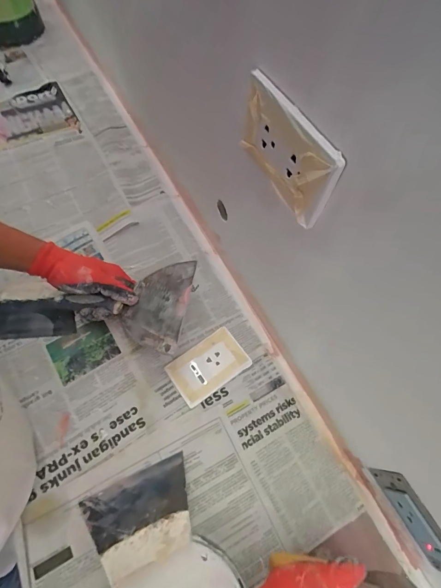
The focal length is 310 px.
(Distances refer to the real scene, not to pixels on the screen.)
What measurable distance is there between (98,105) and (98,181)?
244 millimetres

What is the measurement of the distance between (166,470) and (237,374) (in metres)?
0.166

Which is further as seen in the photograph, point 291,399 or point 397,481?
point 291,399

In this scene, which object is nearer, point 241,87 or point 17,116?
point 241,87

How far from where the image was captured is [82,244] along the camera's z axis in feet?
1.880

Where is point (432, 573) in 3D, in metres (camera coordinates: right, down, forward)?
(0.264, 0.349, 0.384)

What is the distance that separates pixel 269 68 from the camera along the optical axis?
23.2cm

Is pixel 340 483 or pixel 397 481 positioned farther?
pixel 340 483

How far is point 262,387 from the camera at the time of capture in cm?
48.2

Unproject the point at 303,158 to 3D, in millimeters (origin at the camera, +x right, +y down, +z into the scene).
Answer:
(66, -107, 243)

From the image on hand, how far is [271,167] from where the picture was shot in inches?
11.22

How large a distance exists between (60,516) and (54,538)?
2.3 cm

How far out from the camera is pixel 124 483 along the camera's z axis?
1.369 feet

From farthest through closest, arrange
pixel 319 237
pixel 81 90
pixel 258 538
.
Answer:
pixel 81 90
pixel 258 538
pixel 319 237

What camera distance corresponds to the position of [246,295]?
52.6 centimetres

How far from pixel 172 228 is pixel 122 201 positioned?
0.114 m

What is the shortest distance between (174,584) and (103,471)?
159 millimetres

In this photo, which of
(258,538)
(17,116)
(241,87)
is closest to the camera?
(241,87)

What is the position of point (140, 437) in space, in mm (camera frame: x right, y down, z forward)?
(-115, 207, 444)

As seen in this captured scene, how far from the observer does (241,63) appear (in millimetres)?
242

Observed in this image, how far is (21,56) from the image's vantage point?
801 millimetres

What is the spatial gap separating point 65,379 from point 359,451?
17.78 inches

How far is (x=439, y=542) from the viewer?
1.068 ft
